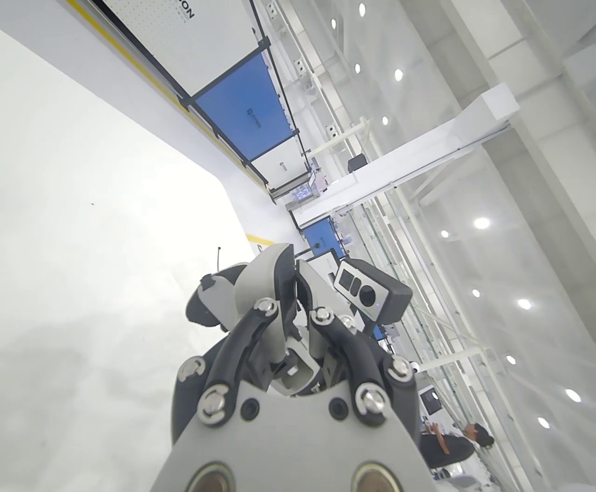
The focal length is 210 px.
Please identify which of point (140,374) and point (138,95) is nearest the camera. Point (140,374).
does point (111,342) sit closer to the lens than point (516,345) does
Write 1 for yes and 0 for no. 1
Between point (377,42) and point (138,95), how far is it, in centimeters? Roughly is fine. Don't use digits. Four hundred nine centimetres.
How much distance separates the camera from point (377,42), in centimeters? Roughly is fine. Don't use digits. Three hundred forty centimetres.
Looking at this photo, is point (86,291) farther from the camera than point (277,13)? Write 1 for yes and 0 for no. 0
